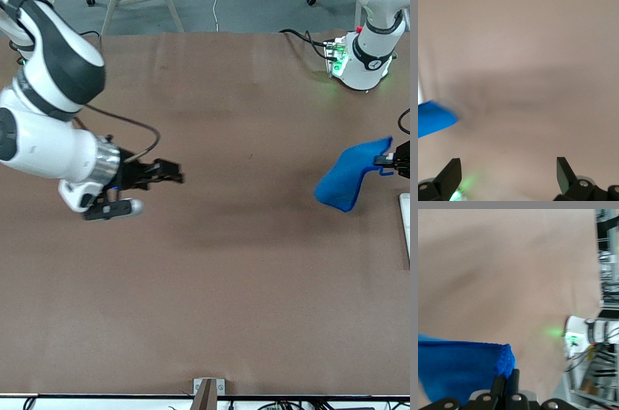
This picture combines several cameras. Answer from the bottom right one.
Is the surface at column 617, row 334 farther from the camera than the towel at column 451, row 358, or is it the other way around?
The surface at column 617, row 334.
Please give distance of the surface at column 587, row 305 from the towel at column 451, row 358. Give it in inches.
~52.5 in.
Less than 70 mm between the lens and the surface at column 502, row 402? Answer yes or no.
No.
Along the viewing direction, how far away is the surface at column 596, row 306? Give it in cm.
~162.0 cm.
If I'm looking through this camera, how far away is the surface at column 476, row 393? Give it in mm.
~132 mm.
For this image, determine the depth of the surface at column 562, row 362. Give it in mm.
~1141 mm.
